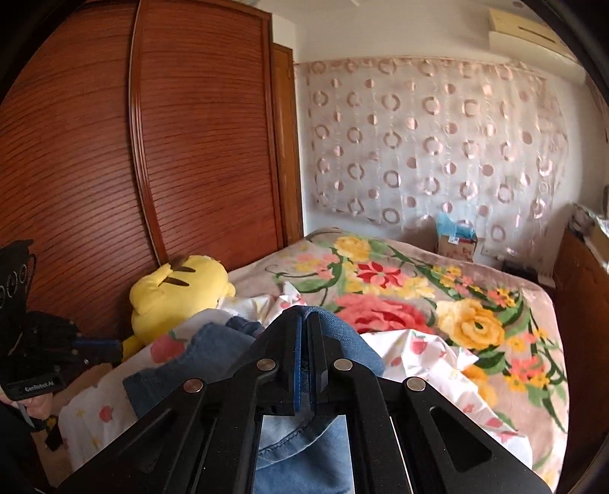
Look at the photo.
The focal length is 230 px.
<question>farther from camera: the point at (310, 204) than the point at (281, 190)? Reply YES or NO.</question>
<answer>YES</answer>
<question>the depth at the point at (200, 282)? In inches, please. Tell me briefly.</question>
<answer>Its depth is about 28.8 inches.</answer>
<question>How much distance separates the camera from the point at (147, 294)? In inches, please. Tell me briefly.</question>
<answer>Estimated at 22.9 inches.</answer>
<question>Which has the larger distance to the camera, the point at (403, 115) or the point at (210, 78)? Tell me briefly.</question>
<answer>That would be the point at (403, 115).</answer>
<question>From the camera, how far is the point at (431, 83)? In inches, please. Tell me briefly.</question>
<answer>Its depth is about 46.4 inches.</answer>
